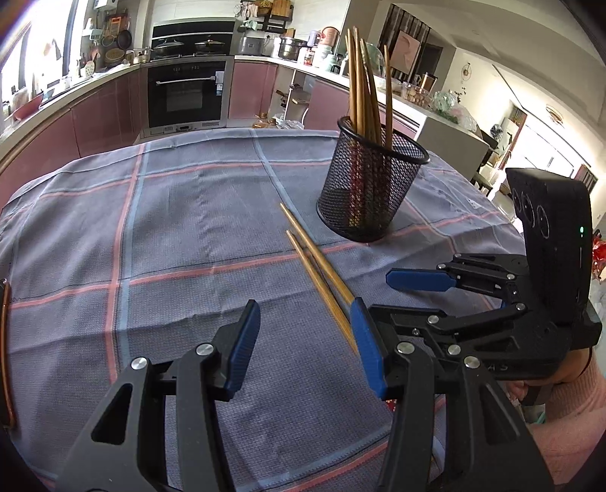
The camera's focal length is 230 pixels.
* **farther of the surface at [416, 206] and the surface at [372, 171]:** the surface at [416, 206]
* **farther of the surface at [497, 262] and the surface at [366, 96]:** the surface at [366, 96]
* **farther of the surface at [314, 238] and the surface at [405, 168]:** the surface at [314, 238]
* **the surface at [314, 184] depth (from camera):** 0.28 metres
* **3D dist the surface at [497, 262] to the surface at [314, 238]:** 0.17 metres
